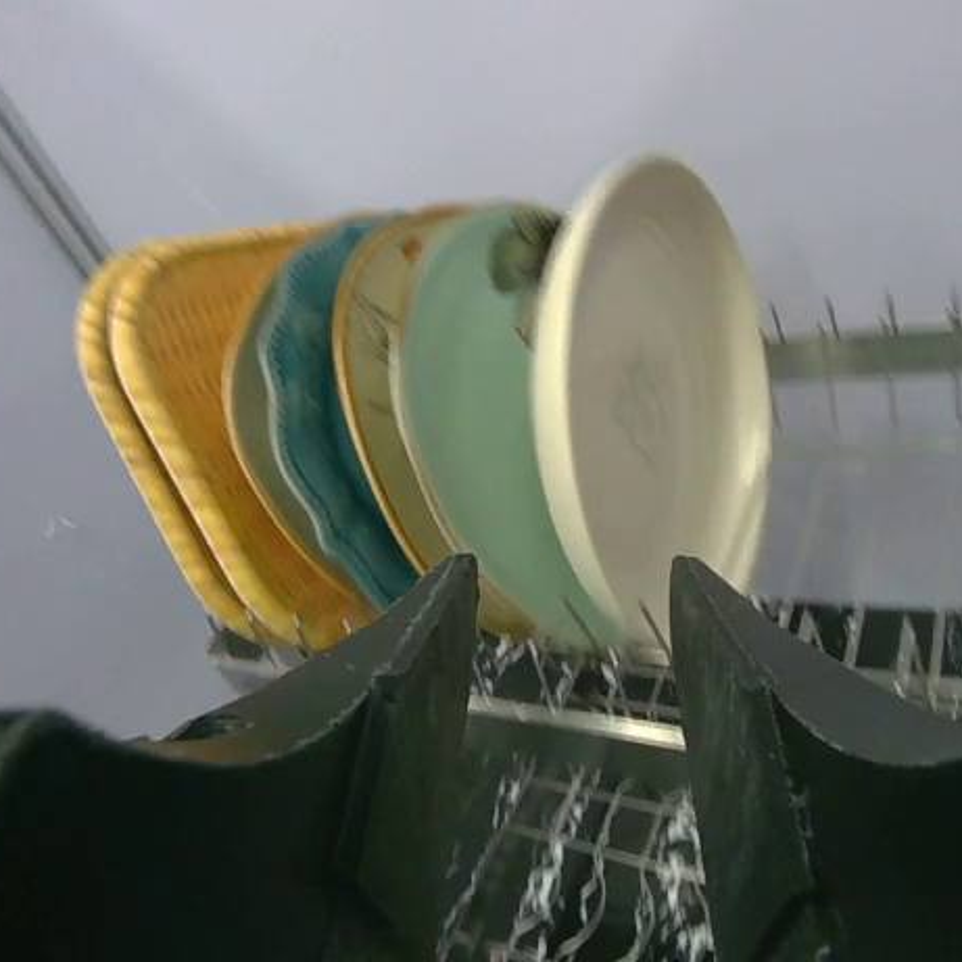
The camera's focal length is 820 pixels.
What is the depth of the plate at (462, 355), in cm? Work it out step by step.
Physical size: about 15.7 cm
Opposite edges: (459, 219), (523, 612)
Apparent size = sqrt((523 - 459)^2 + (612 - 219)^2) = 398 px
Distance from the camera = focal length * physical size / apparent size = 820 * 15.7 / 398 = 32.3 cm
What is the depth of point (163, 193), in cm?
72.7
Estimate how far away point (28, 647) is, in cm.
75.3
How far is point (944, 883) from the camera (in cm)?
4.6
